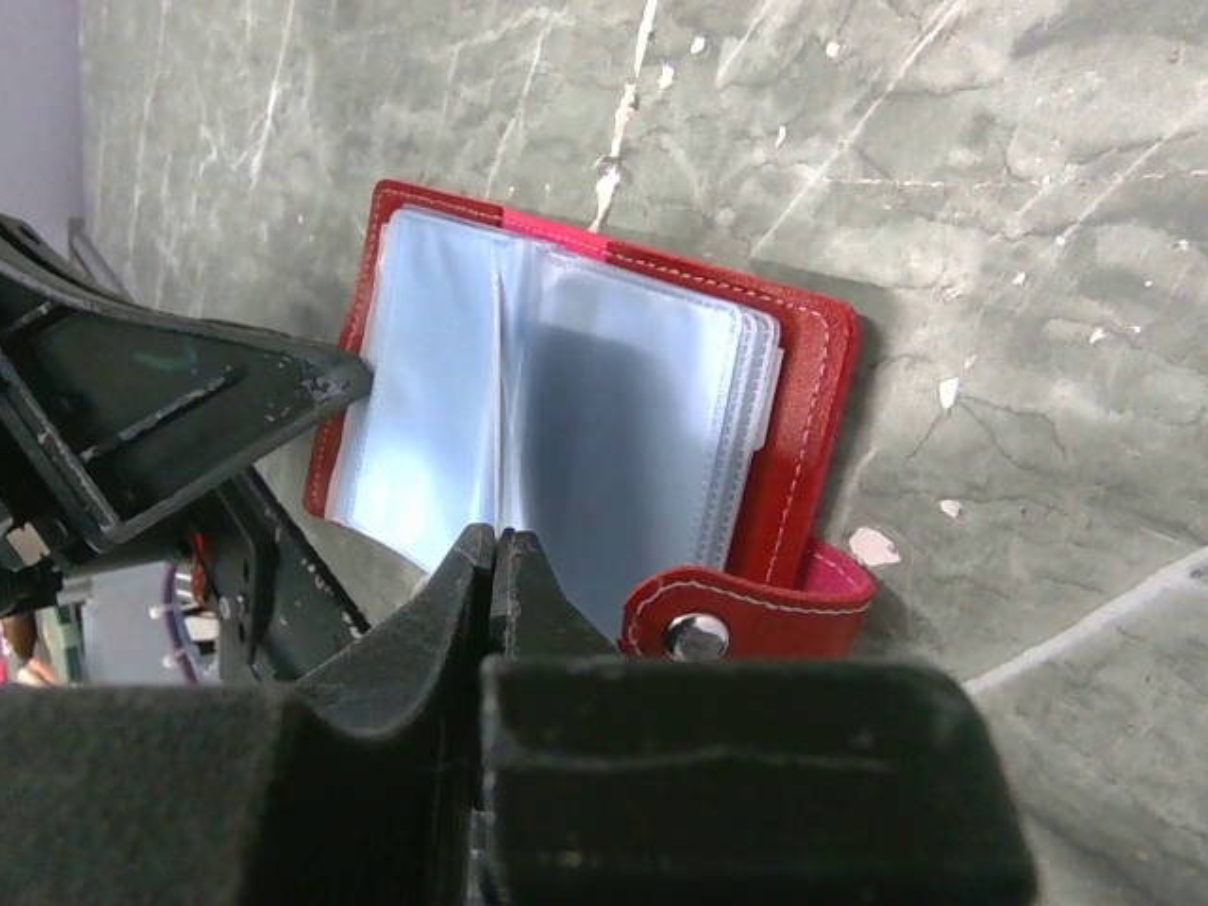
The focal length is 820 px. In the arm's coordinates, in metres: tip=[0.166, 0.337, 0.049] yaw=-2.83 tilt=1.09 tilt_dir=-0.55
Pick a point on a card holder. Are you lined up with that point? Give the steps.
Card holder: pixel (784, 586)
Spot straight below the gripper: (638, 525)
Gap right in the picture ≈ 0.035 m
Gap up in the picture ≈ -0.005 m
Picture right, in the arm's axes = (cos(yaw), sin(yaw)) = (cos(-2.83), sin(-2.83)) = (-0.952, -0.307)
Picture up, in the arm's axes = (-sin(yaw), cos(yaw)) = (0.307, -0.952)
Move = gap right * picture right + gap up * picture up = 0.035 * (-0.952, -0.307) + (-0.005) * (0.307, -0.952) = (-0.035, -0.006) m
New position = tip + move = (0.166, 0.337) + (-0.035, -0.006) = (0.131, 0.331) m
Distance to move = sqrt((-0.035)^2 + (-0.006)^2) = 0.036 m
Lined up (within 0.02 m)? 0.036 >= 0.02, so no
